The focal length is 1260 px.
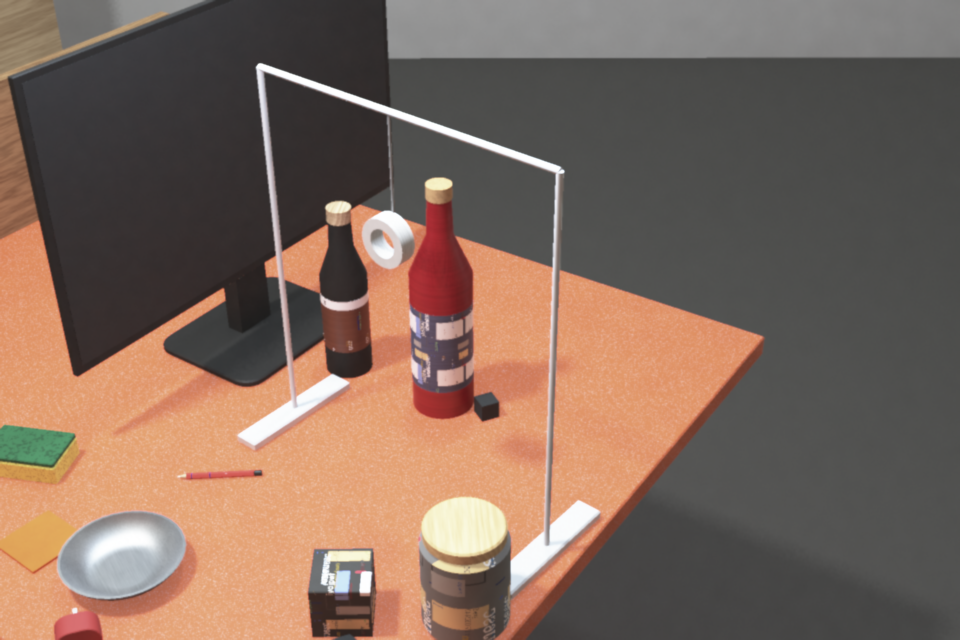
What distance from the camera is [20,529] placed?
1.364 meters

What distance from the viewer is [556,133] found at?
4018 mm

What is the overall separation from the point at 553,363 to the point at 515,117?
300.8cm

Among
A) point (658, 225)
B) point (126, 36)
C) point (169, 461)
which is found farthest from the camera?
point (658, 225)

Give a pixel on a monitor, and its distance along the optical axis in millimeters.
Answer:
(194, 173), 1488 millimeters

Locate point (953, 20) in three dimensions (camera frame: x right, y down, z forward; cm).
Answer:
(169.0, -106.9, 448.2)

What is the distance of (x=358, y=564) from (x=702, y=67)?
11.679ft

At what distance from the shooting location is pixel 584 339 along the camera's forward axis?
1.677 metres

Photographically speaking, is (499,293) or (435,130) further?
(499,293)

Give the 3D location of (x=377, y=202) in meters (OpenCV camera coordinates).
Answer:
(-0.296, -0.339, 3.626)

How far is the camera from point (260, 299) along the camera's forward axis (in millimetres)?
1681

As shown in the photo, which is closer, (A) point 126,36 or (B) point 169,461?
(A) point 126,36

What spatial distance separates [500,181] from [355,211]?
5.880 ft

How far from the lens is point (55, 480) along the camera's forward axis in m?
1.427

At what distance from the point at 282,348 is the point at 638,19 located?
124.27 inches

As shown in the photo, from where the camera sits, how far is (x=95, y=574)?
51.43 inches

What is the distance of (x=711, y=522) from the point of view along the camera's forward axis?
2.491 metres

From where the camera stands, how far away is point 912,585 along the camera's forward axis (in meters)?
2.345

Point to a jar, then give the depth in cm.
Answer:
(465, 570), 116.7 cm
